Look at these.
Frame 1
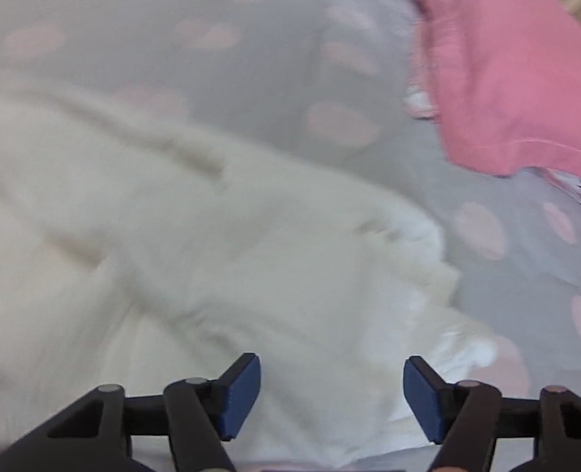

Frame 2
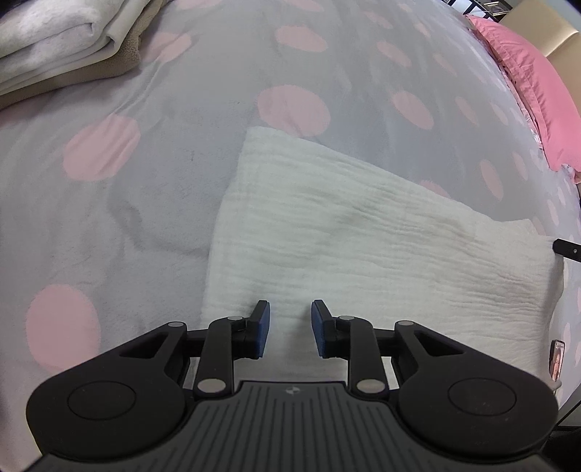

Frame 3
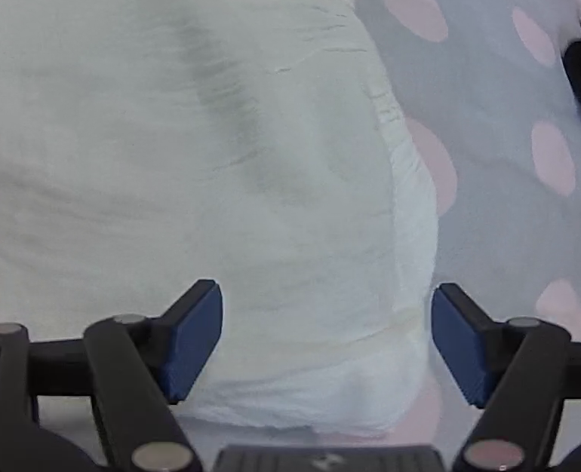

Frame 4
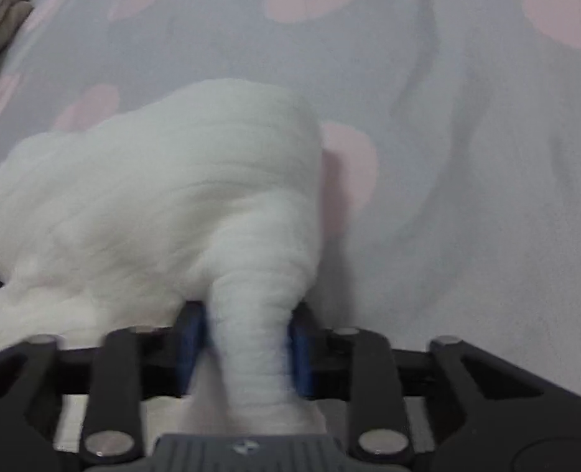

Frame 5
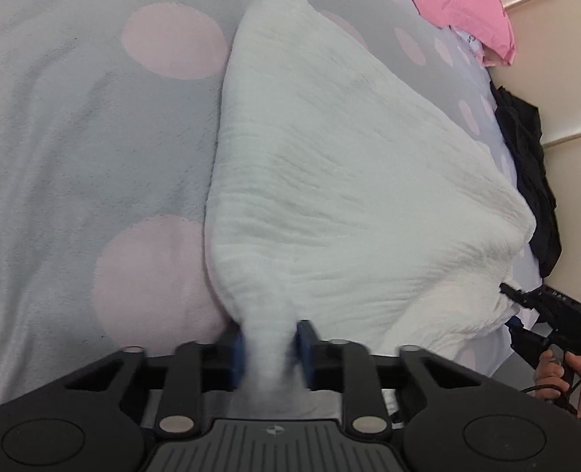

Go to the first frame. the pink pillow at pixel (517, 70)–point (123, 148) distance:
19.0 in
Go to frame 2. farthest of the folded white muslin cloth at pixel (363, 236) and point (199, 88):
point (199, 88)
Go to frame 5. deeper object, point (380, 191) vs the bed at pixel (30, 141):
point (380, 191)
